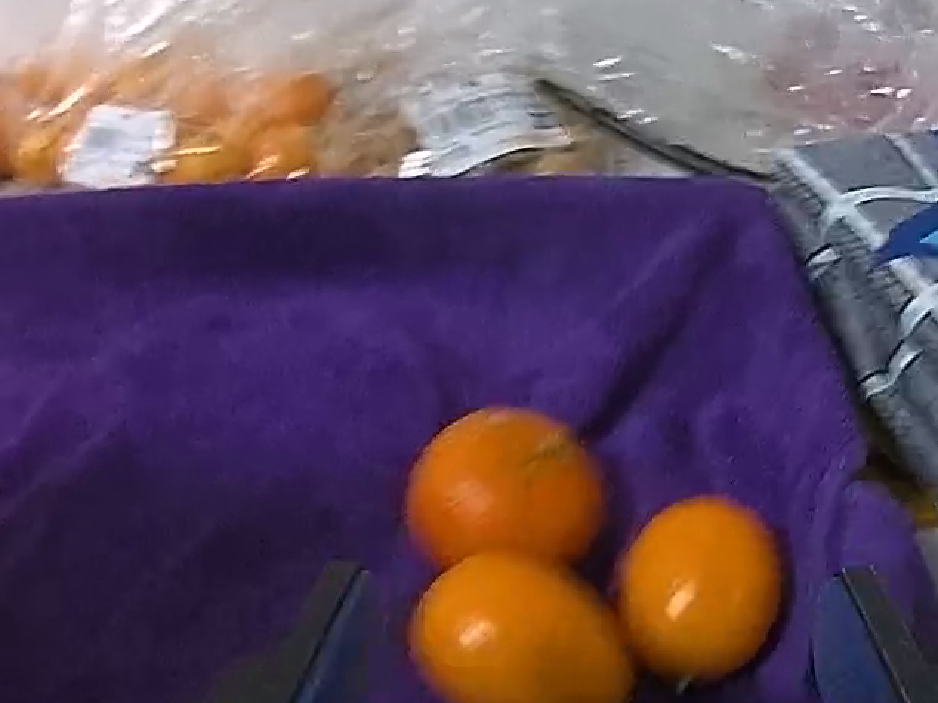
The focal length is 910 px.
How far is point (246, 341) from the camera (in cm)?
27.0
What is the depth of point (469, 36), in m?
0.34
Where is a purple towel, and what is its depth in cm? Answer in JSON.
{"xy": [175, 401], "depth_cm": 24.8}
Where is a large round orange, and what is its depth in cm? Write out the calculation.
Position in the image: (503, 481)
Edges: (407, 487), (600, 482)
Apparent size = sqrt((600 - 407)^2 + (487 - 482)^2) = 193 px
Real size ≈ 4.2 cm
Distance = focal length * real size / apparent size = 910 * 4.2 / 193 = 19.8 cm
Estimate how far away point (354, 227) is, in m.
0.28
